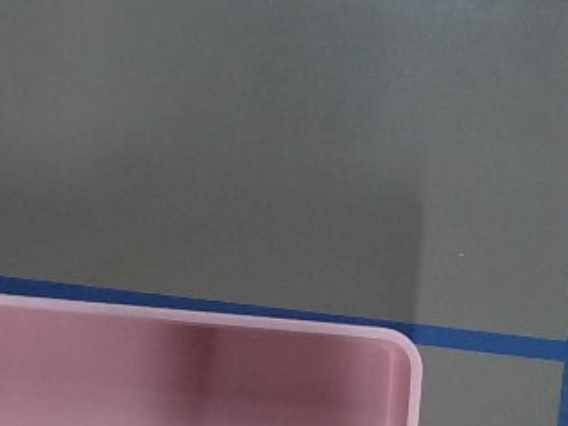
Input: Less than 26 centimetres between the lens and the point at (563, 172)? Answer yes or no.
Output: No
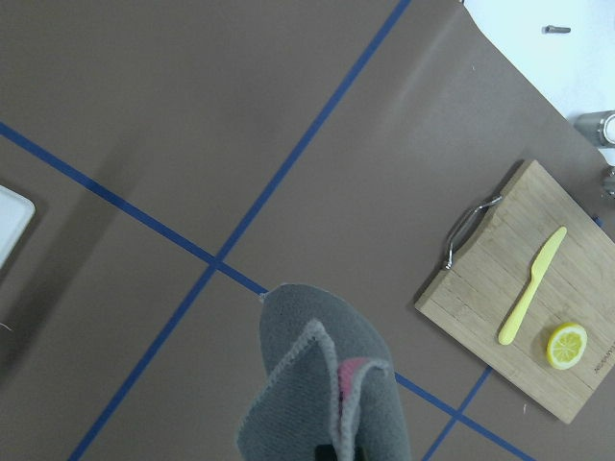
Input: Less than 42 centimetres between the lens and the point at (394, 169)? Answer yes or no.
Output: No
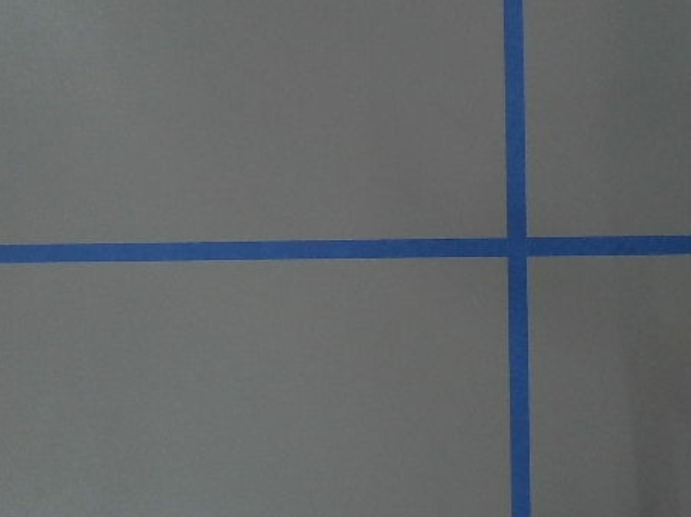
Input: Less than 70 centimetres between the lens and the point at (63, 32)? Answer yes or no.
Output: Yes
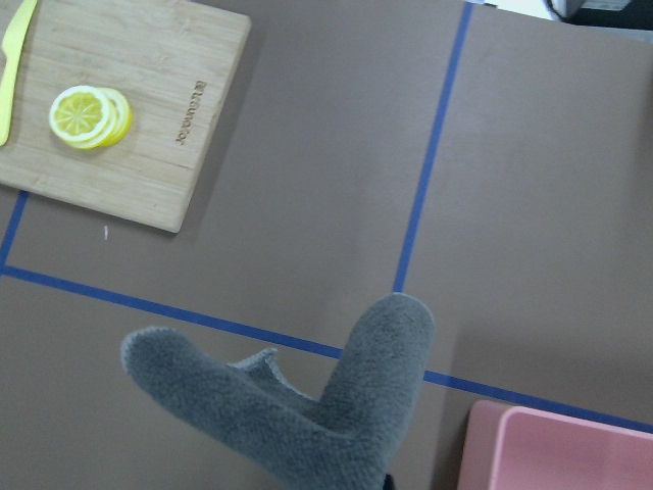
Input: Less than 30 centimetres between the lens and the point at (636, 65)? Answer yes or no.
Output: No
